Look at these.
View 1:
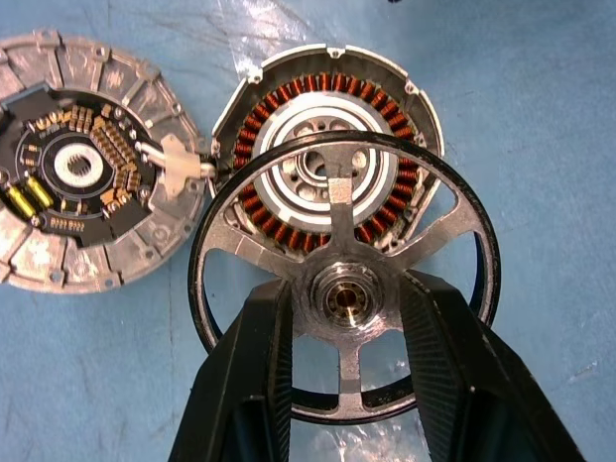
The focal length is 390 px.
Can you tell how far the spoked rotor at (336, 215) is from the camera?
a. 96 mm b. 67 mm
a
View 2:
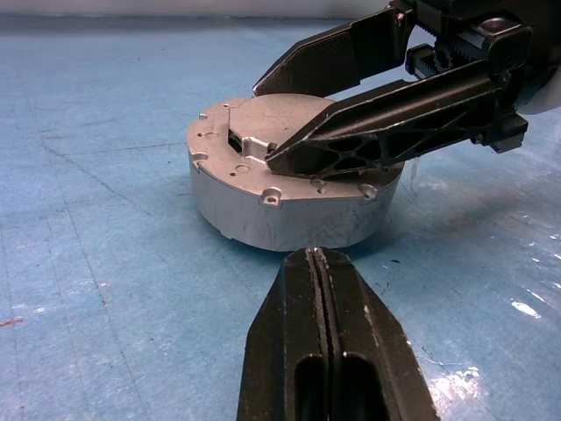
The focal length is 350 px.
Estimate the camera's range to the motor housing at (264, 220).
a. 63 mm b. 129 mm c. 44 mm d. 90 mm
b
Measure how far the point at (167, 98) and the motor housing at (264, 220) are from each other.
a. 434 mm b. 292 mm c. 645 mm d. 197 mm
d
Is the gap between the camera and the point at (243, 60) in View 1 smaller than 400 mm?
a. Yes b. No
a
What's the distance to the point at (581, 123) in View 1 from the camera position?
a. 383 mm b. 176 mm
b
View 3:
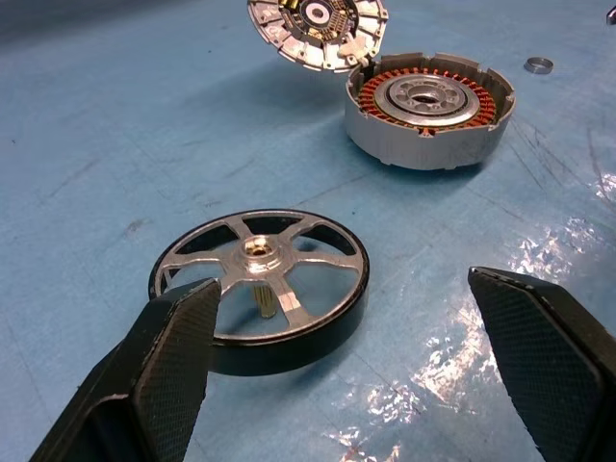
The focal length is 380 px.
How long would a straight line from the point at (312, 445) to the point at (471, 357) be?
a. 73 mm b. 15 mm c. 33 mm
a
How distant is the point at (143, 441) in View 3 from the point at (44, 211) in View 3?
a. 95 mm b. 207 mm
b
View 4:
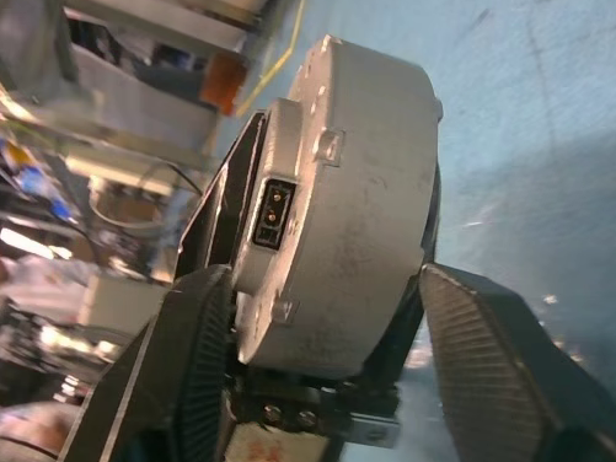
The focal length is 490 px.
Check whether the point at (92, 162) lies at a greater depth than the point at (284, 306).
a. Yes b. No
a
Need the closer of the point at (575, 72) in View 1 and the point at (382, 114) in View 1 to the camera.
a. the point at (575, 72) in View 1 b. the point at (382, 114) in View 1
b
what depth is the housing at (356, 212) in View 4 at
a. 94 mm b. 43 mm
a
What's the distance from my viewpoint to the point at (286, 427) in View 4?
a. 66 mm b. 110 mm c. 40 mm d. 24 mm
b
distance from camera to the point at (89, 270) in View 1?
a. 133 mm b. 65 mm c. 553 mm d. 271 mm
a
